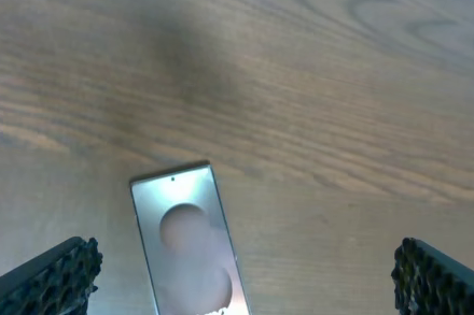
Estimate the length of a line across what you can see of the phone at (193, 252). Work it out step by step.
Actual span: about 7.5 cm
Edge pixels: (147, 264), (231, 243)
Apparent span = sqrt((231 - 147)^2 + (264 - 243)^2) = 87 px
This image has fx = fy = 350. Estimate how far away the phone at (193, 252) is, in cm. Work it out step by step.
Distance from the camera = focal length * actual span / apparent span = 350 * 7.5 / 87 = 30.2 cm
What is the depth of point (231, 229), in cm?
33.5
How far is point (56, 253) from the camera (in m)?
0.08
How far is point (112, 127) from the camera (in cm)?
32.1
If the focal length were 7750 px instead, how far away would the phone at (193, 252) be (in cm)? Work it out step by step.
Distance from the camera = focal length * actual span / apparent span = 7750 * 7.5 / 87 = 668.1 cm
